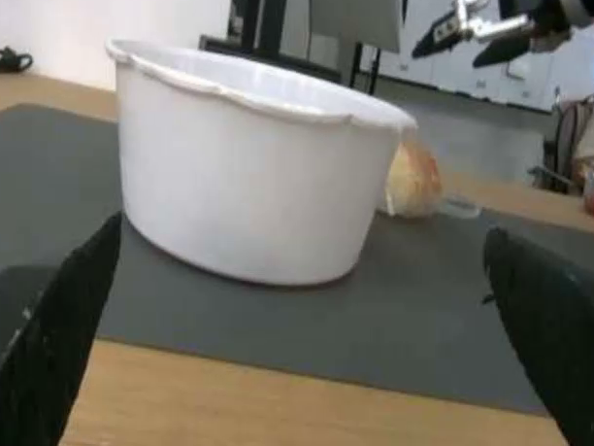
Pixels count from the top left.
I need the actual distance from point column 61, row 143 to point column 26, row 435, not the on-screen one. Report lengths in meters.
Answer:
~0.429 m
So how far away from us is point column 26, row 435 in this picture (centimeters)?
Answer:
Maybe 8.0 cm.
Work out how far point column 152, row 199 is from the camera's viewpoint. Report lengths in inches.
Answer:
It's roughly 11.7 in from the lens.
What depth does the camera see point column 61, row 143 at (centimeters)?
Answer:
That's 45.6 cm.
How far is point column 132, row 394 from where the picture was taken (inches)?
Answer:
About 8.2 in from the camera.
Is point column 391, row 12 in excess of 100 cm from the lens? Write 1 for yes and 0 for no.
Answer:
1
